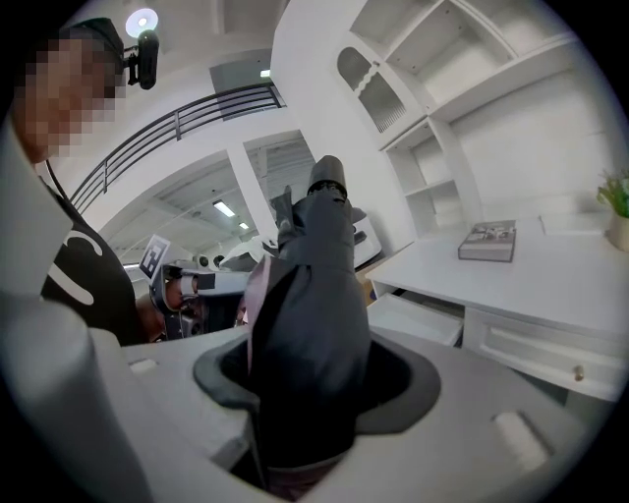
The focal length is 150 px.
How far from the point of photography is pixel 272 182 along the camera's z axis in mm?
3407

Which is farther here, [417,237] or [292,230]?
[417,237]

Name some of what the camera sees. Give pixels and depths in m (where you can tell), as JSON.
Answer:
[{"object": "drawer", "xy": [414, 319], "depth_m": 0.471}, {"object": "umbrella", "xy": [319, 294]}]

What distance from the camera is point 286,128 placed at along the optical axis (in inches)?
66.60

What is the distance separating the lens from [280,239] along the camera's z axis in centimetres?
9.6

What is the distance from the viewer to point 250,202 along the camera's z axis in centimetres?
156.0

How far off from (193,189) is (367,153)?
283.7 cm

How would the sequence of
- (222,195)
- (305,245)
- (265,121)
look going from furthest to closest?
(222,195), (265,121), (305,245)

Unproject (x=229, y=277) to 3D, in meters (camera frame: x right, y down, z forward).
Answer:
(-0.097, 0.031, 0.153)

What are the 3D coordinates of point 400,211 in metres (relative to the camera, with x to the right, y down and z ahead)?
(0.630, -0.286, 0.996)

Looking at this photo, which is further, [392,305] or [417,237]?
[417,237]

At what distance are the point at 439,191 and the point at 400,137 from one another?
401 mm

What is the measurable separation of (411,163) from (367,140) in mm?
450

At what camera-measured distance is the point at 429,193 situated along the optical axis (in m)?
0.732

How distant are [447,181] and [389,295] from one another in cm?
53.6

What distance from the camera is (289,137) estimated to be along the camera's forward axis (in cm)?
183.9

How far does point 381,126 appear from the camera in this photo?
56.5 centimetres

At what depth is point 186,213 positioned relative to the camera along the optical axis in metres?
2.437
